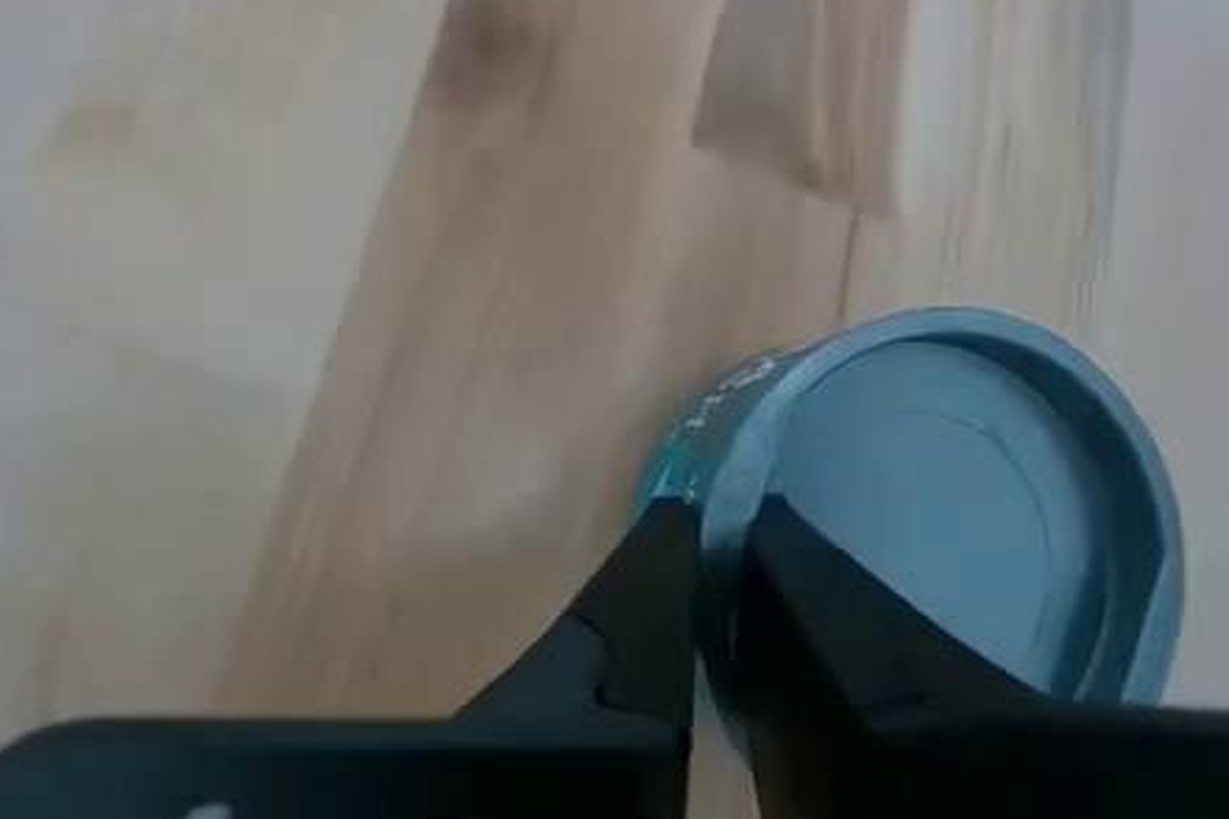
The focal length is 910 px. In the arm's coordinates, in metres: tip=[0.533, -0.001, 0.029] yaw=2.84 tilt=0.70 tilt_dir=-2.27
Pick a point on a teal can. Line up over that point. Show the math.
Teal can: at (937, 508)
Spot straight below the gripper: (636, 559)
Error right in the image ≈ 0.033 m
Error up in the image ≈ 0.006 m
Image right, in the arm's axes = (cos(yaw), sin(yaw)) = (cos(2.84), sin(2.84)) = (-0.955, 0.297)
Image up, in the arm's axes = (-sin(yaw), cos(yaw)) = (-0.297, -0.955)
Move = error right × image right + error up × image up = 0.033 × (-0.955, 0.297) + 0.006 × (-0.297, -0.955) = (-0.033, 0.004) m
Goal = tip + move = (0.533, -0.001) + (-0.033, 0.004) = (0.500, 0.003) m
Distance to move = √((-0.033)² + 0.004²) = 0.033 m
Lined up already (within 0.02 m)? 0.033 ≥ 0.02, so no
